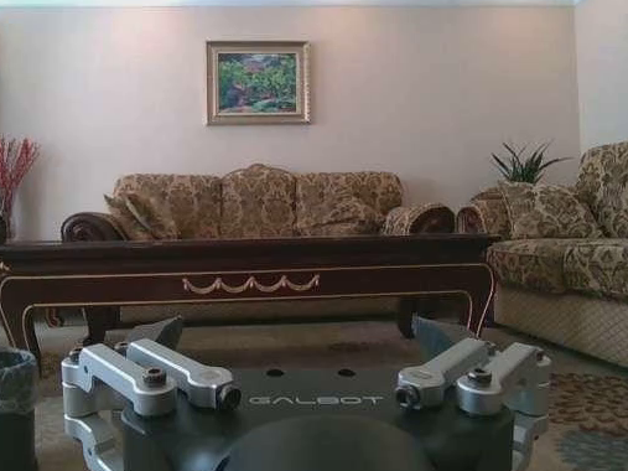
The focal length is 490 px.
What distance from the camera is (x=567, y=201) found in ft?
8.199

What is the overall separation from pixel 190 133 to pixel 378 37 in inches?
65.17

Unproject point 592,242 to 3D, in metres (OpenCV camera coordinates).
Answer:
(1.010, 0.023, 1.839)

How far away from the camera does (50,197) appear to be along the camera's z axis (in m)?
3.463

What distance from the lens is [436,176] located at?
3849mm

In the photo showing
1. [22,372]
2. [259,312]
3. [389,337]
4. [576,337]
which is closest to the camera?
[22,372]

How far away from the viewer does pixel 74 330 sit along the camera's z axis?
2621mm

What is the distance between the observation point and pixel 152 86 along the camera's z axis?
11.691 feet

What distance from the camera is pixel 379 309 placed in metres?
2.857

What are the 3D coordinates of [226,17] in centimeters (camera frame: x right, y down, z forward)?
(-68.1, -168.8, 363.8)

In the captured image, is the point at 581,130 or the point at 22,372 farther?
the point at 581,130

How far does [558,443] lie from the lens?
125.5cm

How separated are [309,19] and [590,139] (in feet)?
7.770

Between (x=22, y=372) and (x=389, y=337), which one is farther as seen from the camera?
(x=389, y=337)

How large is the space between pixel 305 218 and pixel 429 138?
4.141 feet

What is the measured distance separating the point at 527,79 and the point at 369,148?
1406 millimetres

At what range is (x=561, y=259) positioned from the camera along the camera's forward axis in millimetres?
1940

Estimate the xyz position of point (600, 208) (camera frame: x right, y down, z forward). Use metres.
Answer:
(1.445, -0.138, 2.557)

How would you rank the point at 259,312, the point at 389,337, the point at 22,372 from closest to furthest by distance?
the point at 22,372 → the point at 389,337 → the point at 259,312

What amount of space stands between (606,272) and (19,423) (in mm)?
1766

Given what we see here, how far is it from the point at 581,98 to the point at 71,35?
403.2 centimetres

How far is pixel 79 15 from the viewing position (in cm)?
348.7

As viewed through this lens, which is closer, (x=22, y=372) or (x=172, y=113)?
(x=22, y=372)
